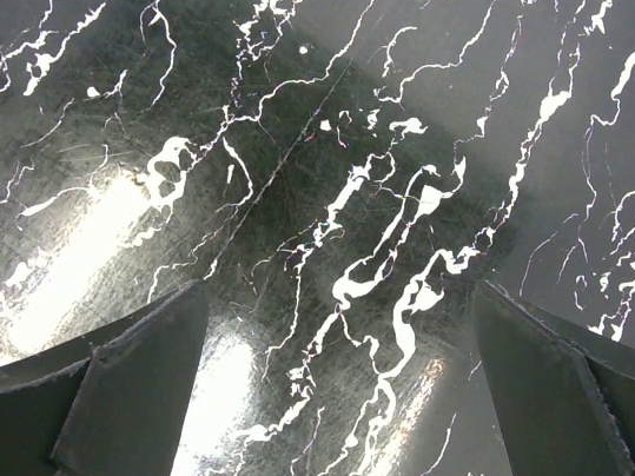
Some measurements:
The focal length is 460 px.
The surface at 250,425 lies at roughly 27.5 centimetres from the camera.
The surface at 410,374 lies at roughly 28.5 centimetres from the camera.
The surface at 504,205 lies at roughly 29.4 centimetres from the camera.
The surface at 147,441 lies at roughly 10.8 centimetres from the camera.
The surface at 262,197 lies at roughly 28.0 centimetres from the camera.
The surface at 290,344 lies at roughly 27.9 centimetres from the camera.
